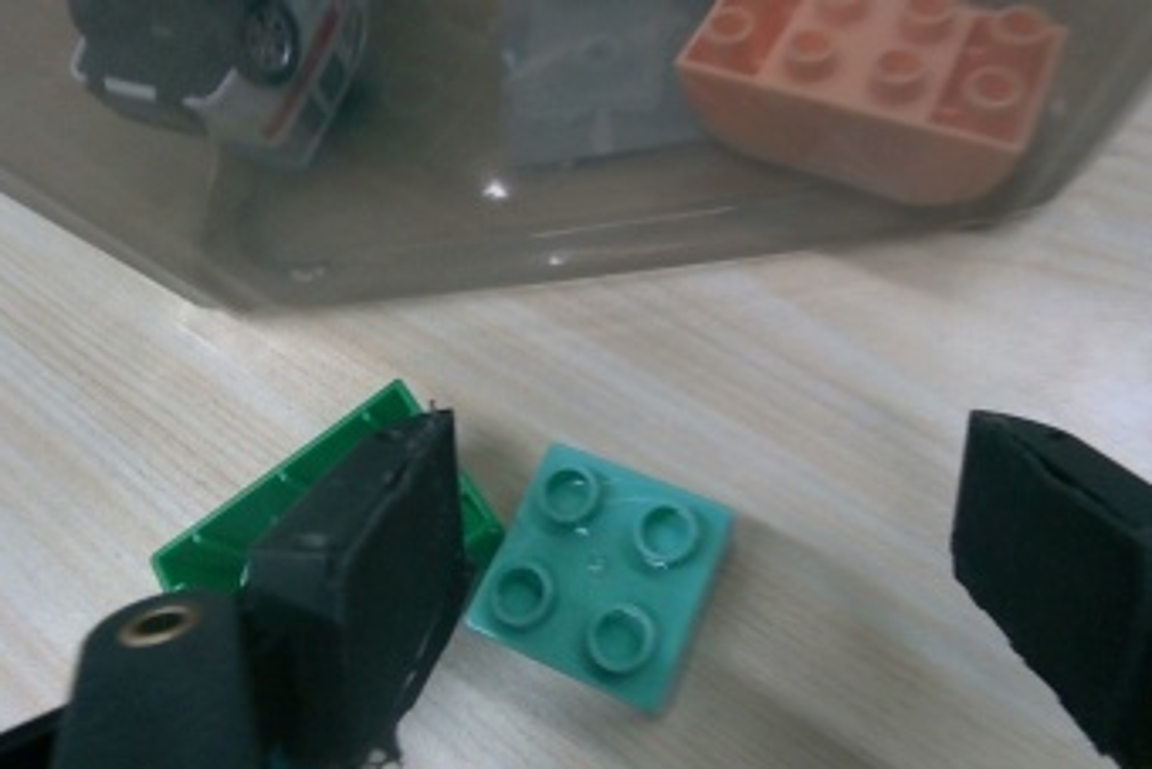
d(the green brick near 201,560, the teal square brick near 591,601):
6.3 cm.
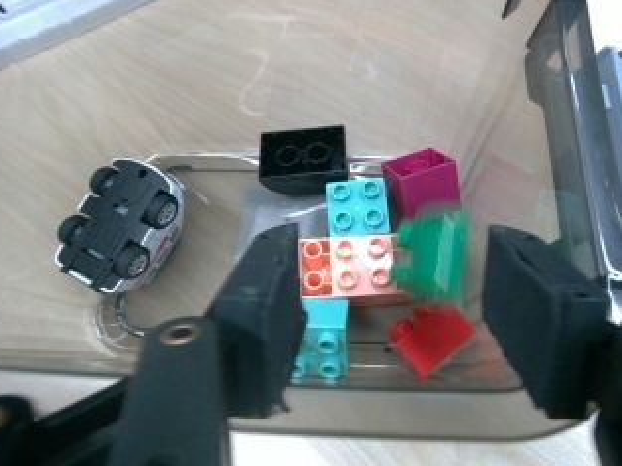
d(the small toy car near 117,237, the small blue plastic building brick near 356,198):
11.9 cm.
